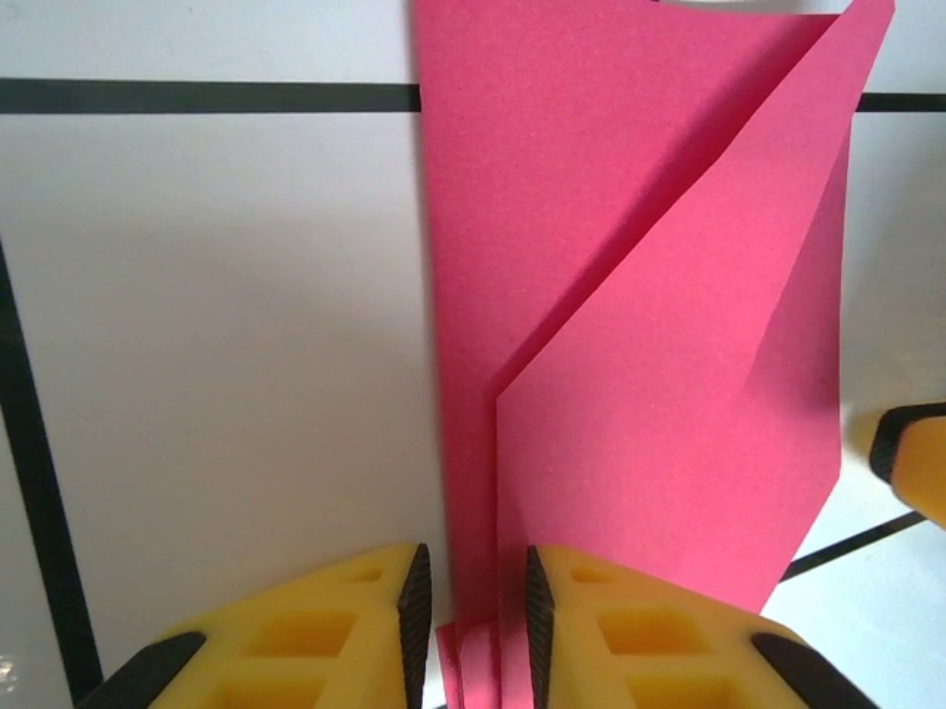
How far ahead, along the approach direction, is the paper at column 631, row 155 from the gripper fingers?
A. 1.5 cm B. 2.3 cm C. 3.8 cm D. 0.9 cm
C
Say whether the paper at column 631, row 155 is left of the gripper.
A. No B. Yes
A
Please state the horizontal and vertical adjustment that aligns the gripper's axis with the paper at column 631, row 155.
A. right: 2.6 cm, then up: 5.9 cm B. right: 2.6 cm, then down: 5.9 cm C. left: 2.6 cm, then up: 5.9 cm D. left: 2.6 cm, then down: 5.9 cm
A
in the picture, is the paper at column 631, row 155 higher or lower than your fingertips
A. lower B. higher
B
